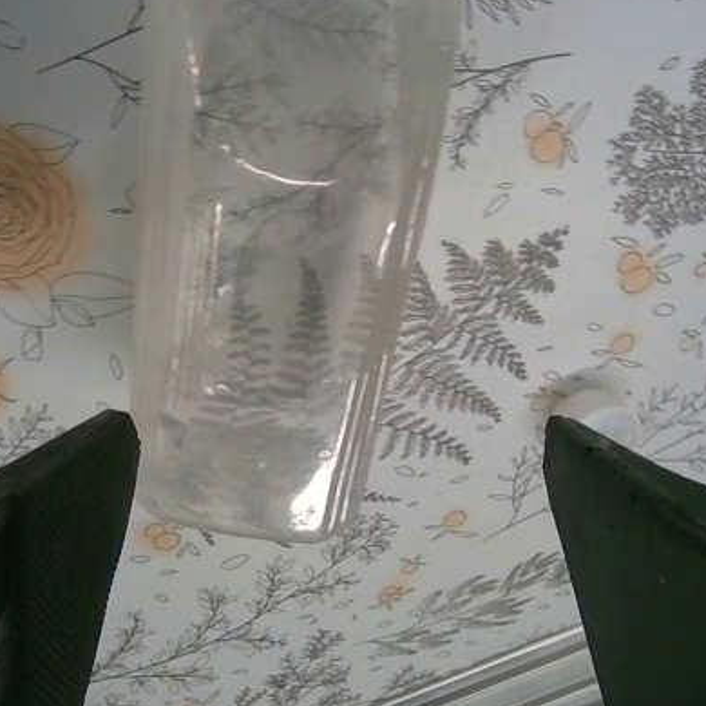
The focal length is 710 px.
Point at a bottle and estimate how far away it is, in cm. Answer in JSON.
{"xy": [299, 24], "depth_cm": 17.8}
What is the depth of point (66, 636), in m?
0.11
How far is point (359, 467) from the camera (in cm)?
24.9
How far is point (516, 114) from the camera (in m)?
0.20
